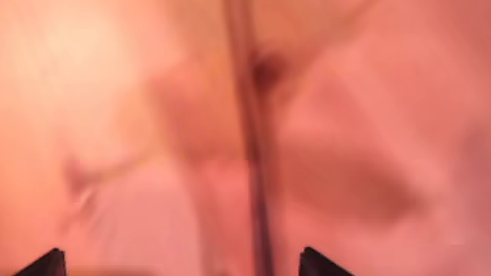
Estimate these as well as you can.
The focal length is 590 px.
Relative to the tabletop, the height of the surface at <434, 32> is 0.000 m.
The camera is 0.228 m above the tabletop.
